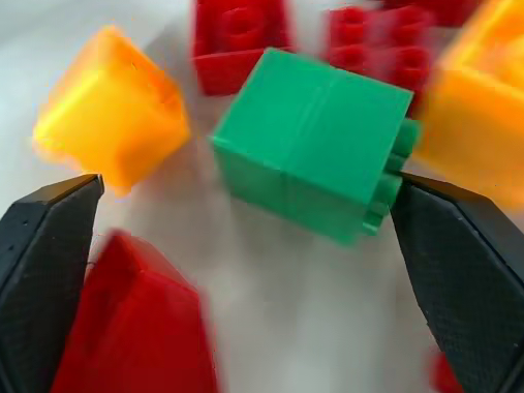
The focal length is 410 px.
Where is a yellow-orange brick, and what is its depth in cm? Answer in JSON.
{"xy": [112, 107], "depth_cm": 10.5}
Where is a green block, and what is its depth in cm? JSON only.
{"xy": [318, 143], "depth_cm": 9.0}
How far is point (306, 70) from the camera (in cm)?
10.0
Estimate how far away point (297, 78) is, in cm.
10.0
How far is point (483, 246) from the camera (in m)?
0.065
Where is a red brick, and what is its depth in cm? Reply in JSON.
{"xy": [139, 329], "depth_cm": 8.0}
